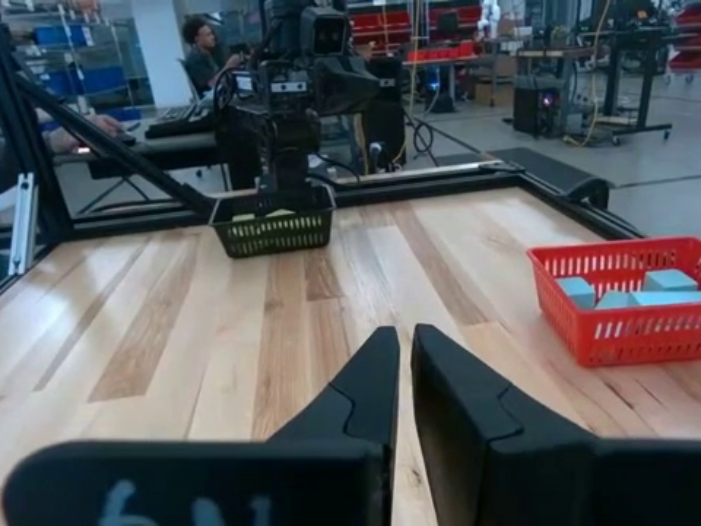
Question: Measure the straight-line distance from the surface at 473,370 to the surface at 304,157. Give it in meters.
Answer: 0.613 m

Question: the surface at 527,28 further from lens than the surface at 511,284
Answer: Yes

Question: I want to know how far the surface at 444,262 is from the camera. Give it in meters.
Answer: 0.530 m

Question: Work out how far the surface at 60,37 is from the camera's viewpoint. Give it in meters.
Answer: 3.508 m

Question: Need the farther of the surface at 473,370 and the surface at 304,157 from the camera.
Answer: The surface at 304,157

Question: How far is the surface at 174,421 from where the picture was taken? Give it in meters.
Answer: 0.334 m

